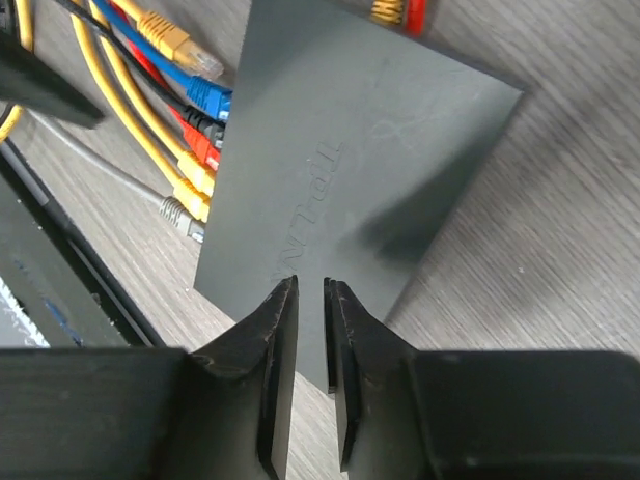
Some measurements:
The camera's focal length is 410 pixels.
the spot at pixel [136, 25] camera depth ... 202 millimetres
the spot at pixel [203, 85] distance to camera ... 184 millimetres
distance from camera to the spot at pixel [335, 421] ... 243 millimetres
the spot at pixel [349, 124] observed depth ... 144 millimetres
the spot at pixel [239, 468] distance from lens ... 62 millimetres
